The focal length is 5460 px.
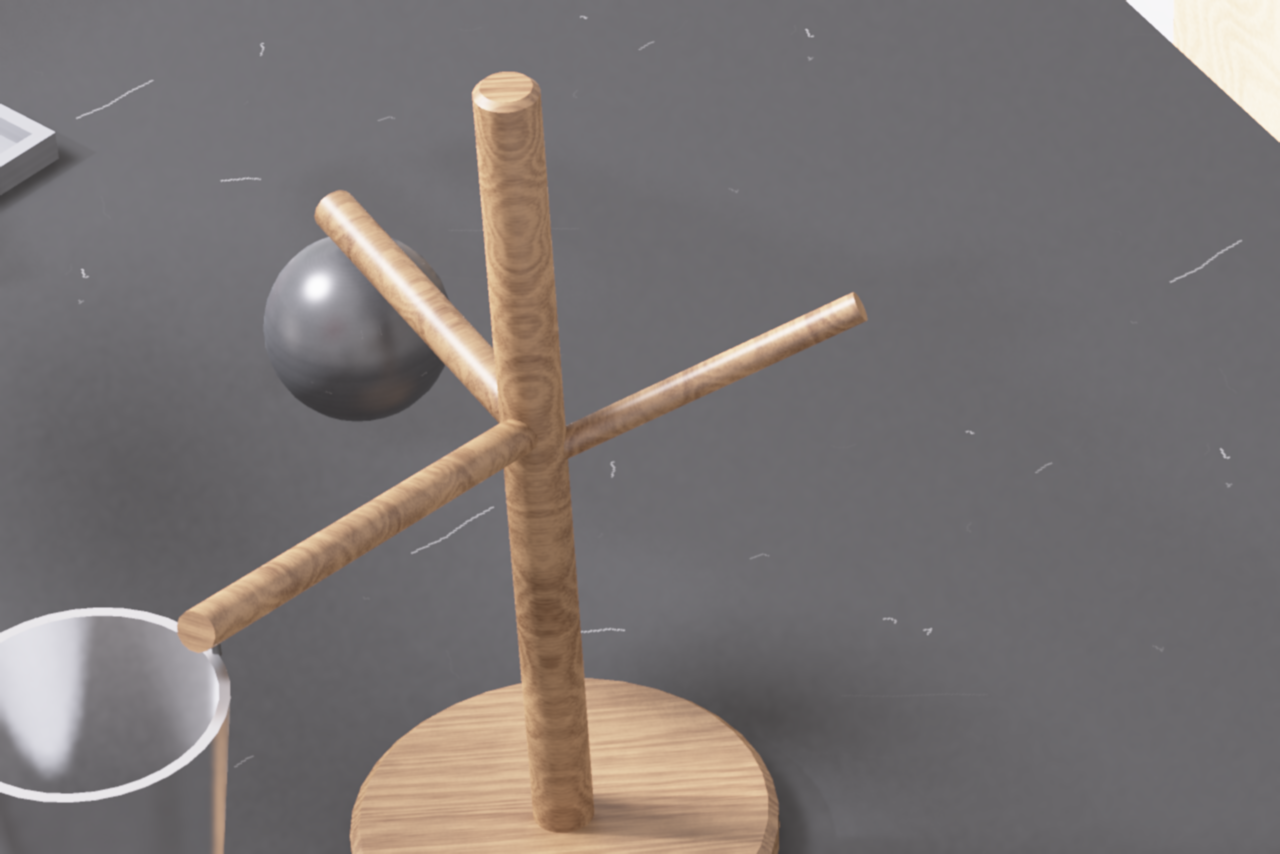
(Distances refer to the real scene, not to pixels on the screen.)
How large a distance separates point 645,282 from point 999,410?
0.465 ft

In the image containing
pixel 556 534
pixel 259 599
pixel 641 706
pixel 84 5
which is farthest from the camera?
pixel 84 5

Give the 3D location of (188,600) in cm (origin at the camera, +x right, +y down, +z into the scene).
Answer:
(-14.5, 5.6, 175.2)

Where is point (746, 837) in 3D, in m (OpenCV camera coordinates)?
(0.032, 0.123, 1.630)

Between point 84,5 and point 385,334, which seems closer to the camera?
point 385,334

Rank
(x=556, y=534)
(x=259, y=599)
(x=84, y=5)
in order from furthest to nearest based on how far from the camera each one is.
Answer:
(x=84, y=5) > (x=556, y=534) > (x=259, y=599)

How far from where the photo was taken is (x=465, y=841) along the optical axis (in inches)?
64.36

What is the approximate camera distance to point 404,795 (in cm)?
165.2

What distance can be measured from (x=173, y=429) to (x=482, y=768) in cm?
22.1

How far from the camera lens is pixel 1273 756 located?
1.667 metres

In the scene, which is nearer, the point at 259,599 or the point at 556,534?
the point at 259,599

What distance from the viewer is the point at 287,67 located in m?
1.989

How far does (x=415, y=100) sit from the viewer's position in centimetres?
196.8

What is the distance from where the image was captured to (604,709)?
1.679 m

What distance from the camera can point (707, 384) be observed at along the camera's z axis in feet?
5.054

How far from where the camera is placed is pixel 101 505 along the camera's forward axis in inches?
70.59

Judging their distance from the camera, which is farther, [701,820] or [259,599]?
[701,820]

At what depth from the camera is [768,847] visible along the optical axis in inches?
64.13

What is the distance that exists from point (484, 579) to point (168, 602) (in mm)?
102

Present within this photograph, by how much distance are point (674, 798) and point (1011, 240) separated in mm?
319

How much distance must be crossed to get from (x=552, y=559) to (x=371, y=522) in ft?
0.394

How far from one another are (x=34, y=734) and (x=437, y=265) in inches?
19.17

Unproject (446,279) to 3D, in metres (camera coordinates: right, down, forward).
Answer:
(-0.067, -0.051, 1.882)
